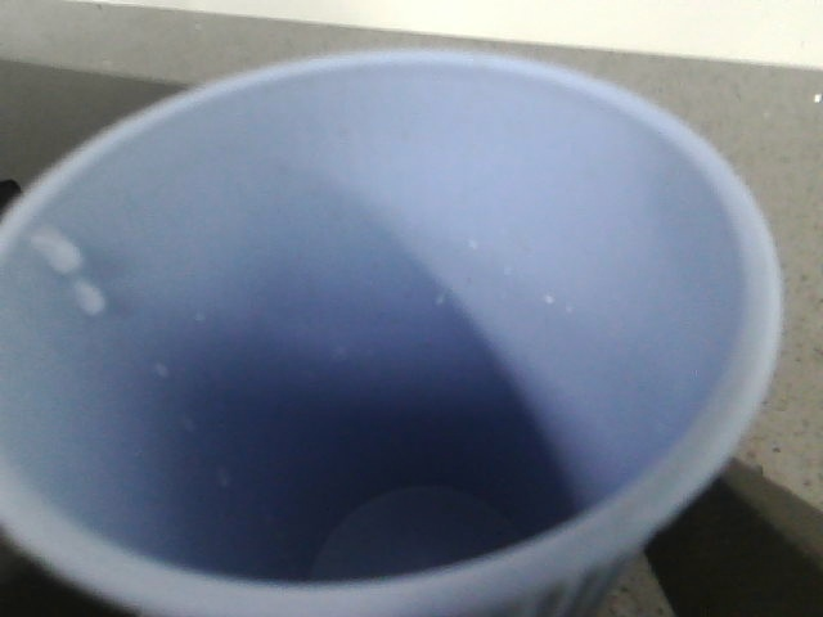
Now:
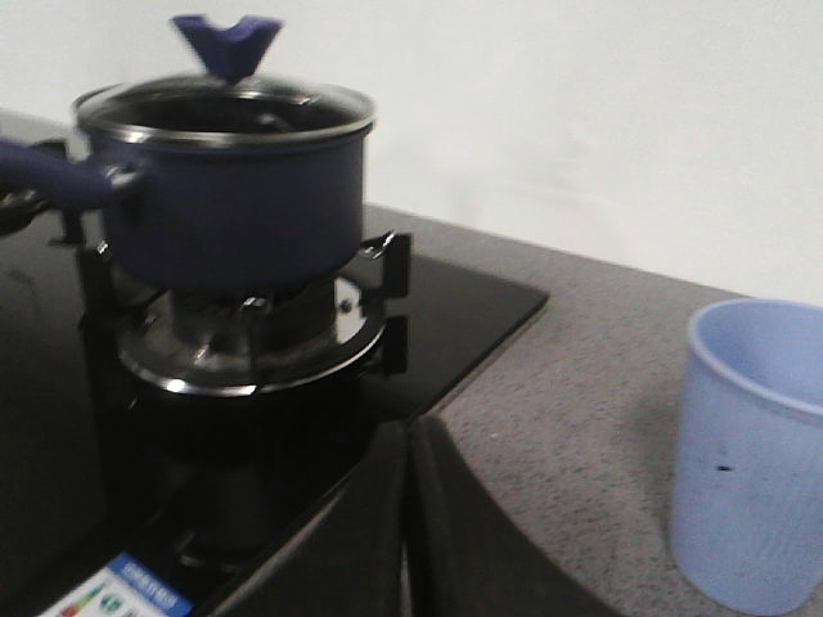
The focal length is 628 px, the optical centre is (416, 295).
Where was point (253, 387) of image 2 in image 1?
out of view
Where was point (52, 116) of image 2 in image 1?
out of view
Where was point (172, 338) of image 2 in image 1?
out of view
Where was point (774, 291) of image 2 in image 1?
[593, 37]
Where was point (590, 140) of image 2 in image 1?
out of view
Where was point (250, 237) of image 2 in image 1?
out of view
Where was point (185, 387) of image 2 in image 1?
out of view
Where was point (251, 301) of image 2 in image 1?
out of view
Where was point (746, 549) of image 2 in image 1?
out of view
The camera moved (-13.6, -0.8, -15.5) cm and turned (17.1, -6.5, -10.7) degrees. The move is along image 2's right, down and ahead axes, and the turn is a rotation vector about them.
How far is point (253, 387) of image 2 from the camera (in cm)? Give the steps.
In image 1: out of view, so can't triangulate
Estimated depth ≈ 36.4 cm
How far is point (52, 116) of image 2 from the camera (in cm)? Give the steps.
In image 1: out of view, so can't triangulate
Estimated depth ≈ 95.1 cm
